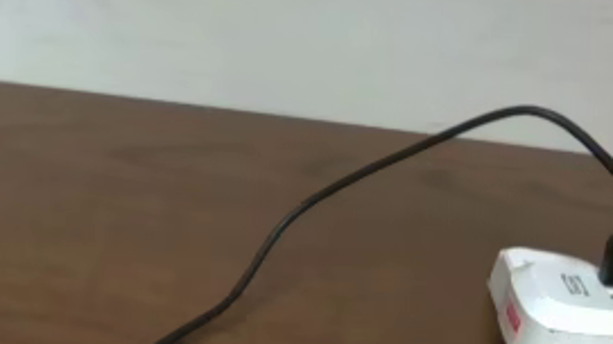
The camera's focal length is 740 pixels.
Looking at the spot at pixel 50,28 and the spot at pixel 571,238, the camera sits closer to the spot at pixel 571,238.
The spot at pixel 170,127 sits 57 cm from the camera.
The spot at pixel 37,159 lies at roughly 50 cm from the camera.
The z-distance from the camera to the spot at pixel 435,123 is 63 cm.
